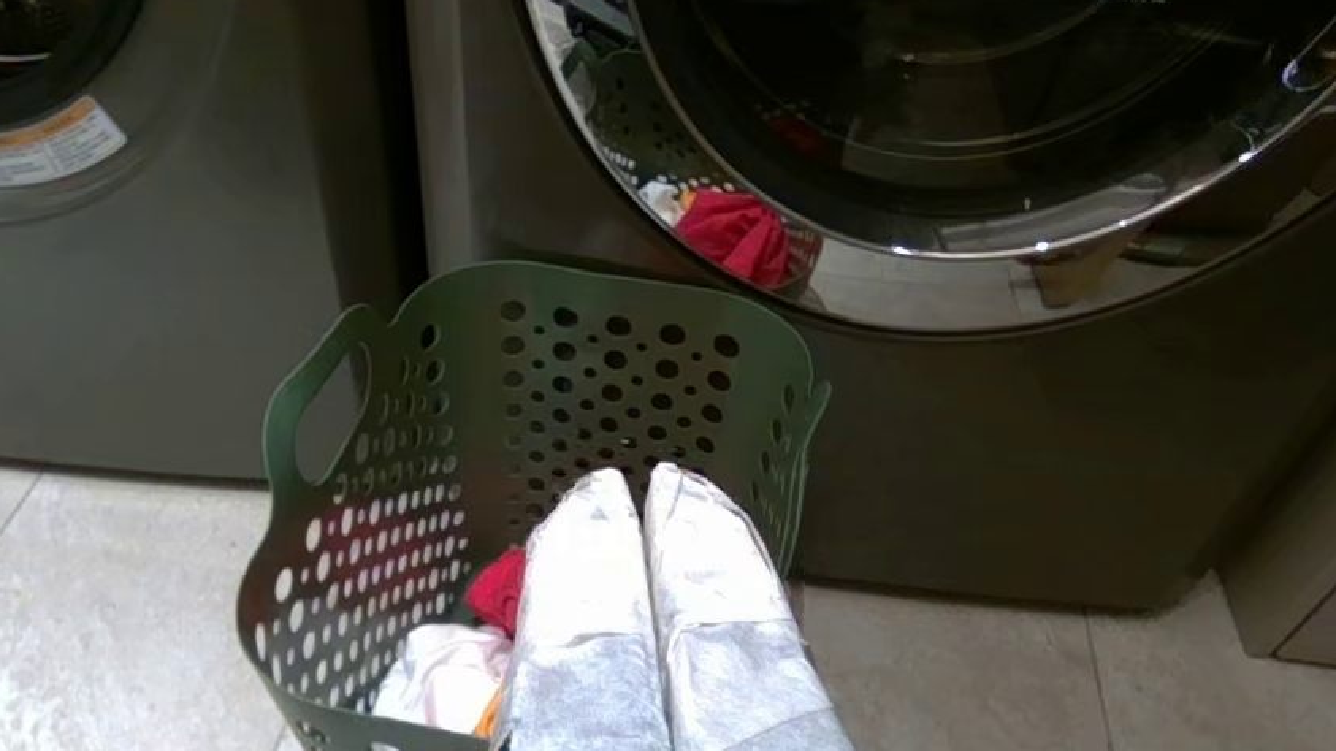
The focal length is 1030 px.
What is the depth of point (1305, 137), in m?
0.57
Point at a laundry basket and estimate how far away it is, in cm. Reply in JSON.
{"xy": [555, 373], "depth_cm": 78.0}
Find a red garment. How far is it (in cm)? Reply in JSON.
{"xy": [731, 225], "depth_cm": 66.9}
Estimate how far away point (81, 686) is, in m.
0.85
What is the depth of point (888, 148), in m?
0.64
